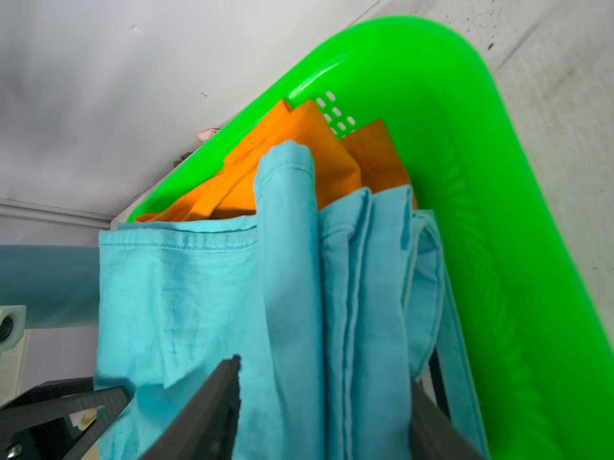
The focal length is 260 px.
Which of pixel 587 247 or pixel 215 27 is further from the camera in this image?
pixel 215 27

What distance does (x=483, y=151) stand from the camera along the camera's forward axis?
0.10m

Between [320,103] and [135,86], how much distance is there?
0.856 feet

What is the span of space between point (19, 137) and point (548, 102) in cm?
57.9

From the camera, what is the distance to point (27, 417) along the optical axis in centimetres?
18.8

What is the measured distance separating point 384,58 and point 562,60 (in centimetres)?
11.3

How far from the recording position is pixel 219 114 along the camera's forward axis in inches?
14.10

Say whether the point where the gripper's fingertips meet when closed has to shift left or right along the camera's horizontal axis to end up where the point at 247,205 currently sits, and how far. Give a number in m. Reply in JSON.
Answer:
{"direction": "left", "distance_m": 0.041}

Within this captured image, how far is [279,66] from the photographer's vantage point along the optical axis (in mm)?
297

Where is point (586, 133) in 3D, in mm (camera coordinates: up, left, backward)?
(50, -155, -143)

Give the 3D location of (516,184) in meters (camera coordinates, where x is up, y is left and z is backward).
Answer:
(0.015, -0.073, -0.089)

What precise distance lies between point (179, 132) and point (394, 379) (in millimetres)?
415

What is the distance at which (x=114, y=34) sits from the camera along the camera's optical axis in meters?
0.24

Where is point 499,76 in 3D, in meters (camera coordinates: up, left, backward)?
(0.096, -0.128, -0.172)

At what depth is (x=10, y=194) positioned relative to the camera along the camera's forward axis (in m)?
0.48

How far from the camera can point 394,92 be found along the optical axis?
0.14 metres

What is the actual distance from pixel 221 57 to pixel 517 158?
11.59 inches

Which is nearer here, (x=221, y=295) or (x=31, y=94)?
(x=221, y=295)

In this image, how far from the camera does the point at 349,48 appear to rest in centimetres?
14.0

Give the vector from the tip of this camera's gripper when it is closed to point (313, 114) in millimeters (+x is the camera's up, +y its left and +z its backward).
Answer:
(112, -4, -52)

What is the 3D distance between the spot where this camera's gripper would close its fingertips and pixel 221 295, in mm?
96

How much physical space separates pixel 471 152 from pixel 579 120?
0.10m

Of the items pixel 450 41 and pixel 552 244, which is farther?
pixel 450 41

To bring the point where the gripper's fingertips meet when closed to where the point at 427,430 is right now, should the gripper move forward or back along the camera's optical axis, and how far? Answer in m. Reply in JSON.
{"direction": "back", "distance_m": 0.033}

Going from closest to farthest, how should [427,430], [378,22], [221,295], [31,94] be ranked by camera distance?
[427,430] < [378,22] < [221,295] < [31,94]

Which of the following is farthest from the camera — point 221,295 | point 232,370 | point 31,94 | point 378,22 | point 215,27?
point 31,94

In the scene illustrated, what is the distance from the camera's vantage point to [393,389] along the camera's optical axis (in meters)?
0.07
